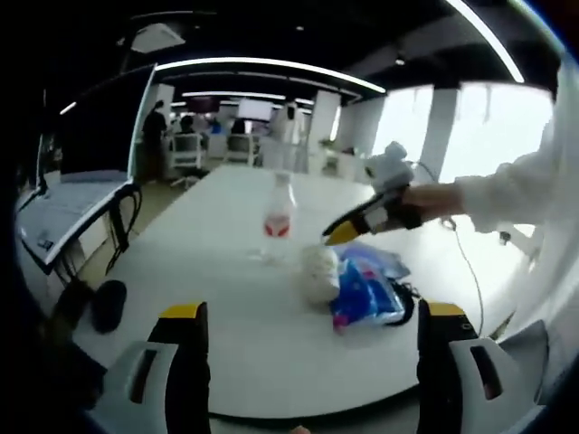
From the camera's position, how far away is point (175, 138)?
2.047 m

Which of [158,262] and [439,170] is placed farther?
[439,170]

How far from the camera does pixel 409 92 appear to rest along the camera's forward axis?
9.523 ft

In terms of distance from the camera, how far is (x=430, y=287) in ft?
1.220

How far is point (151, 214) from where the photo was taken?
5.630 feet

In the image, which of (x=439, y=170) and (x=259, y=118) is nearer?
(x=439, y=170)

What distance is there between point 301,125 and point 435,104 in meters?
2.381

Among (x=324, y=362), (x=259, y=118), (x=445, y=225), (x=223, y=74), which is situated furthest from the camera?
(x=223, y=74)

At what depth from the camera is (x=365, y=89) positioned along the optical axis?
13.642 feet

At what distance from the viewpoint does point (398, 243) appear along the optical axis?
55.8 cm

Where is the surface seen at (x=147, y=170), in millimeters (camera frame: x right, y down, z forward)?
(-2807, -900, 2417)

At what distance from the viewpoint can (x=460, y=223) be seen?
1009 millimetres

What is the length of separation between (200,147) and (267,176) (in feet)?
6.733

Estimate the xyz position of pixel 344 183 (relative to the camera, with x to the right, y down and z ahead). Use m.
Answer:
(0.244, -0.248, 1.206)

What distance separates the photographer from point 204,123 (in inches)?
111.26

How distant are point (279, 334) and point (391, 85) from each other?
16.339 feet

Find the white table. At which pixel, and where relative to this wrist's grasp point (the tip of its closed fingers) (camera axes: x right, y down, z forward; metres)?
(226, 335), offset (-0.104, 0.103, 0.083)

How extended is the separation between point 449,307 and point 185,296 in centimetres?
32.5
